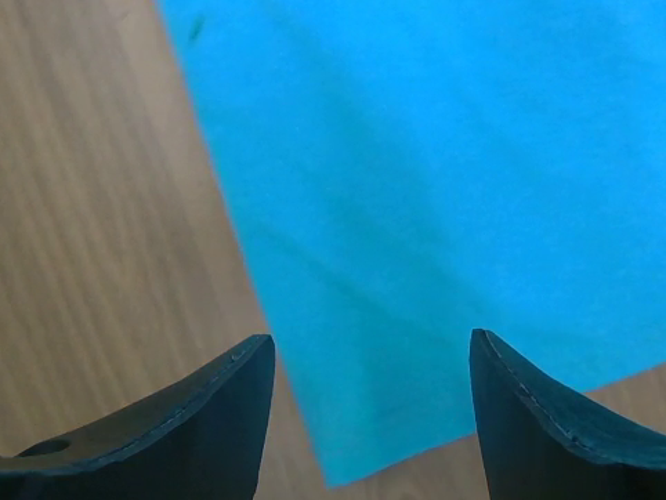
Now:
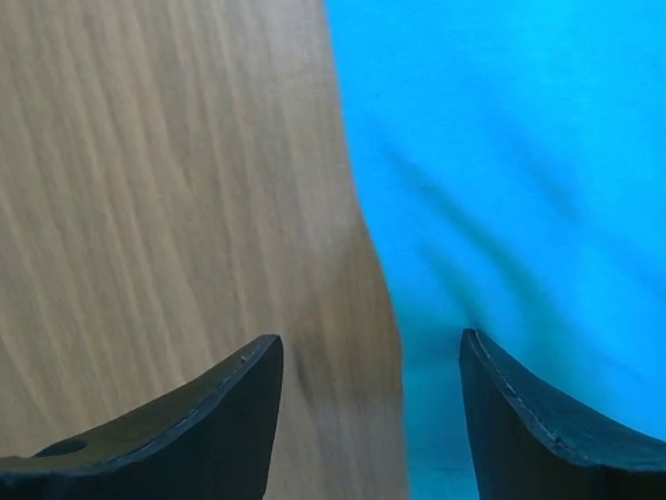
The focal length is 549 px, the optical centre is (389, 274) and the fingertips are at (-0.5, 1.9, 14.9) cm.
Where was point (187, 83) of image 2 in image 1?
[114, 206]
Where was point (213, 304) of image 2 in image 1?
[152, 358]
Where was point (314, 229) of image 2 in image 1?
[223, 298]
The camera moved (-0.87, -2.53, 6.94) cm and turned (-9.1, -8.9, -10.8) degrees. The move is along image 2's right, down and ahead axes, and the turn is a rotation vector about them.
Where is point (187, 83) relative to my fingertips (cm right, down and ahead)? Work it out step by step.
Same point in image 1: (114, 206)
Lens distortion: small
Without the rotation = (114, 206) rotated by (9.1, 8.9, 10.8) degrees = (230, 80)
Disparity in x = 230 − 187 = 43 px
Pixels from centre = 230 − 389 = -159 px
Depth = (focal length × move right − pixels from centre × move ahead) ÷ disparity = (549 × (-0.87) − (-159) × 6.94) ÷ 43 = (-477.63 − (-1103.46)) ÷ 43 = 625.83 ÷ 43 = 14.6 cm
Right of the camera = (x − centre x) × depth ÷ focal length = (187 − 389) × 14.6 ÷ 549 = -5.4 cm
Down from the camera = (y − centre y) × depth ÷ focal length = (83 − 274) × 14.6 ÷ 549 = -5.1 cm
Offset = (right, down, depth) − fingertips = (-5.4, -5.1, 14.6) − (-0.5, 1.9, 14.9) = (-4.9, -7.0, -0.3) cm
Would the fingertips close on that exact spot? no
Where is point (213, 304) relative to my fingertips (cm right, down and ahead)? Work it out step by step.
Same point in image 1: (152, 358)
Lens distortion: small
Without the rotation = (152, 358) rotated by (9.1, 8.9, 10.8) degrees = (245, 233)
Disparity in y = 233 − 304 = -71 px
Pixels from centre = 233 − 274 = -41 px
Depth = (focal length × move down − pixels from centre × move ahead) ÷ disparity = (549 × (-2.53) − (-41) × 6.94) ÷ (-71) = (-1388.97 − (-284.54)) ÷ (-71) = -1104.43 ÷ (-71) = 15.6 cm
Right of the camera = (x − centre x) × depth ÷ focal length = (213 − 389) × 15.6 ÷ 549 = -5.0 cm
Down from the camera = (y − centre y) × depth ÷ focal length = (304 − 274) × 15.6 ÷ 549 = 0.9 cm
Offset = (right, down, depth) − fingertips = (-5.0, 0.9, 15.6) − (-0.5, 1.9, 14.9) = (-4.5, -1.0, 0.7) cm
Would the fingertips close on that exact spot? maybe
